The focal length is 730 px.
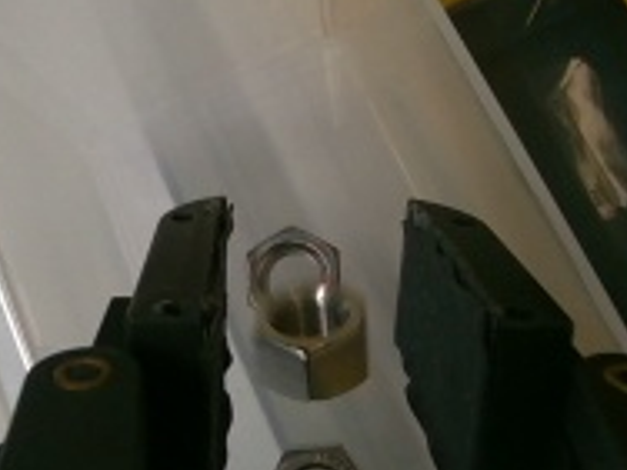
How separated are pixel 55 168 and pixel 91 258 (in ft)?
0.09

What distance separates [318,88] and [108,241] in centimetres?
7.3

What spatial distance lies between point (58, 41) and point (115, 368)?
0.298 ft

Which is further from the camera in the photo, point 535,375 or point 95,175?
point 95,175

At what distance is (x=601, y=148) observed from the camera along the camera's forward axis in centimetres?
19.8

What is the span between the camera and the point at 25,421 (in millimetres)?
60

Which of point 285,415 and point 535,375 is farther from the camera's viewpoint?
point 285,415

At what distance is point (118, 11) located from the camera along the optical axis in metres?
0.14

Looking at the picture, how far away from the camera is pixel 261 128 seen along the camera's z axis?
20.3 cm

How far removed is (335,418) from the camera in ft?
0.62

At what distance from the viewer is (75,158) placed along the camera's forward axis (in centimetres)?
20.2

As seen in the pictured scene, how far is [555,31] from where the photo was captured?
7.99 inches

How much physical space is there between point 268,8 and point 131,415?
169mm

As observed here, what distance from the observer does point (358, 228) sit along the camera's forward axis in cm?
19.7

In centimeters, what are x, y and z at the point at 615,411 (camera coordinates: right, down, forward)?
(2.6, 1.5, 6.7)

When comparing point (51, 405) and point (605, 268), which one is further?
point (605, 268)

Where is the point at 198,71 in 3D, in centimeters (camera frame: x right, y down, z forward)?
(-3.4, -4.8, 20.7)

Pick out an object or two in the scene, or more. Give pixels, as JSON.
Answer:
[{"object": "hex nuts", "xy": [305, 311]}]
